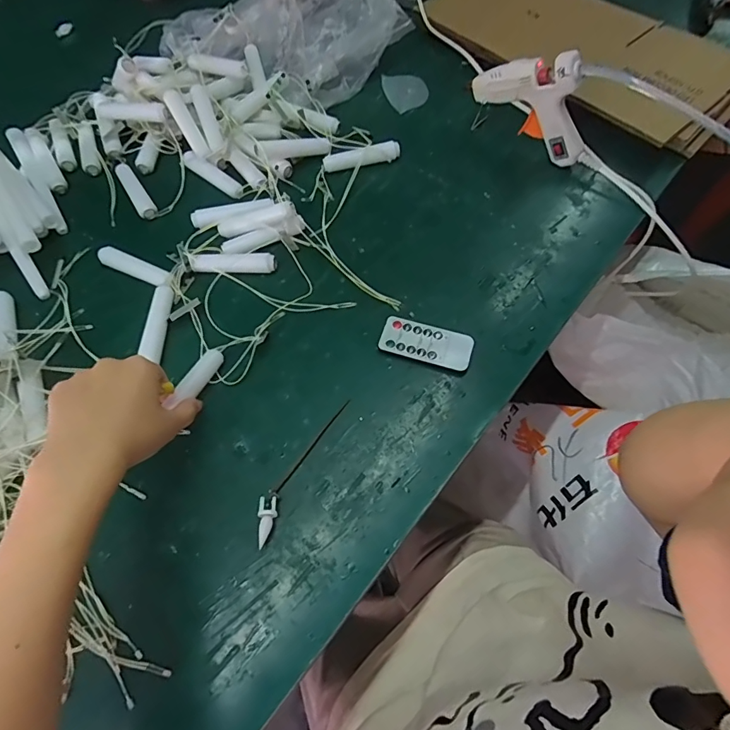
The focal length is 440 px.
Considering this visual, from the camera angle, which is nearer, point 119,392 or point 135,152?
point 119,392

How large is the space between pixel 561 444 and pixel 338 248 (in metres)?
0.453

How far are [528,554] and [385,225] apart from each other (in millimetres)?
449

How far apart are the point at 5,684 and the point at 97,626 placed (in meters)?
0.135

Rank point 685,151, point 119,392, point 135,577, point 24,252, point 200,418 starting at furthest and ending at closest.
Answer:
point 685,151 > point 24,252 > point 200,418 > point 135,577 > point 119,392

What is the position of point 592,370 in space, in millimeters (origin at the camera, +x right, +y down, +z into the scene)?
(360, 9, 703)

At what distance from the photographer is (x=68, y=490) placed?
0.253 m

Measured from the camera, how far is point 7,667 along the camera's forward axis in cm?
20.7

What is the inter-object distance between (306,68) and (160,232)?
284 mm

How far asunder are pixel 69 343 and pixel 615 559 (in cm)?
68.0

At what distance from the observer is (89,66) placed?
2.299 feet

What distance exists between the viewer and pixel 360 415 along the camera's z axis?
392 mm

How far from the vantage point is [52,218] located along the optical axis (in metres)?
0.493

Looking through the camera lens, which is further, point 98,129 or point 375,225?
point 98,129

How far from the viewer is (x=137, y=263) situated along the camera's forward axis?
1.532 ft

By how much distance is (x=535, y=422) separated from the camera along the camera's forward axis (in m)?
0.723

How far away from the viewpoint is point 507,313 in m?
0.435

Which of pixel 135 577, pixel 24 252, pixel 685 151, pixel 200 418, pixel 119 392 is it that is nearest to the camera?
pixel 119 392

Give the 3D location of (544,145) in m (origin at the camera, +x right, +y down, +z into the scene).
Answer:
(0.209, -0.256, 0.519)

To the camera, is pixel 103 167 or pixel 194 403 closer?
pixel 194 403

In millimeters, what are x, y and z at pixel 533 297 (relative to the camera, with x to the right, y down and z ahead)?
(168, -68, 443)

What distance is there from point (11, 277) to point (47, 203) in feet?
0.325

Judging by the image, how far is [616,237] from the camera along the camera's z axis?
0.484m
